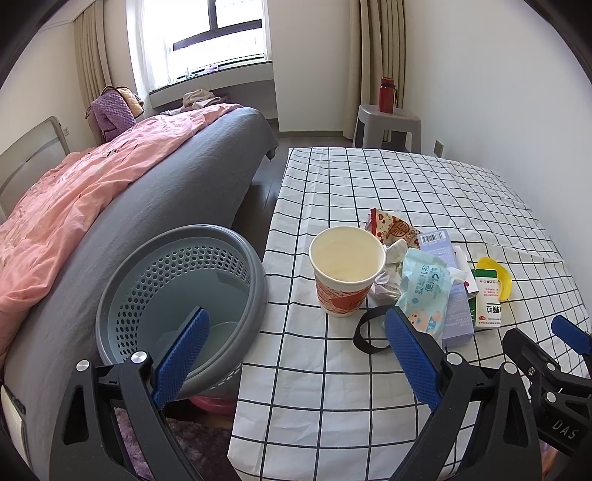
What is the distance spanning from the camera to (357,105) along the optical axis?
1498 millimetres

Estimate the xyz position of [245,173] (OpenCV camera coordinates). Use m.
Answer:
(-0.206, -0.320, 0.863)

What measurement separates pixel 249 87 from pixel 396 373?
2481mm

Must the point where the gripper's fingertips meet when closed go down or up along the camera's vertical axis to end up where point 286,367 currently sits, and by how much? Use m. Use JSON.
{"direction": "down", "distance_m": 0.078}

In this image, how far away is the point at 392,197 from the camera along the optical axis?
0.40 meters

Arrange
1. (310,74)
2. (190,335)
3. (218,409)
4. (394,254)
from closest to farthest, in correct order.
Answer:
(190,335)
(394,254)
(218,409)
(310,74)

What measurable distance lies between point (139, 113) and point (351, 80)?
1.75 metres

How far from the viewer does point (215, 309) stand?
461mm

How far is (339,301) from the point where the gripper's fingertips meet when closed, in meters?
0.09

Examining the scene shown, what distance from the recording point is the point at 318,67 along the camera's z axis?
55.07 inches

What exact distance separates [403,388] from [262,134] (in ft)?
3.75

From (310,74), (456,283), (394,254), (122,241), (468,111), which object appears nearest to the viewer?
(456,283)

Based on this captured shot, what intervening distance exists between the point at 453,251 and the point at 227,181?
2.227ft

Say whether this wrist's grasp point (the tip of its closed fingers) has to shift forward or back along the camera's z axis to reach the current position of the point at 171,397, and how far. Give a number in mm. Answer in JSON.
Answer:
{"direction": "back", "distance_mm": 67}

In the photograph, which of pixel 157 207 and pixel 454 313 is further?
pixel 157 207

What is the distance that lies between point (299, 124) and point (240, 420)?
212.2 centimetres

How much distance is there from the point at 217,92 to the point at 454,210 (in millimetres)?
2450

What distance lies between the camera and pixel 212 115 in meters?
0.81

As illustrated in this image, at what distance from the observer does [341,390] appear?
187mm

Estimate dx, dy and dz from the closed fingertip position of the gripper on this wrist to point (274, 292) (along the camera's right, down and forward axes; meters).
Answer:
(-0.027, 0.013, 0.139)

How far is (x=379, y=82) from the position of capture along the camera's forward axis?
1.28 m

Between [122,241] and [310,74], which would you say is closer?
[122,241]

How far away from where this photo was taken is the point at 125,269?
296mm

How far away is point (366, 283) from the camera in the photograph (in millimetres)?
188

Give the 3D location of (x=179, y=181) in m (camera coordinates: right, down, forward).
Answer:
(-0.290, -0.177, 0.489)

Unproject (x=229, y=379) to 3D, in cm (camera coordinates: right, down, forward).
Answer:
(-7.8, 14.6, 22.6)

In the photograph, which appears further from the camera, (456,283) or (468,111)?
(468,111)
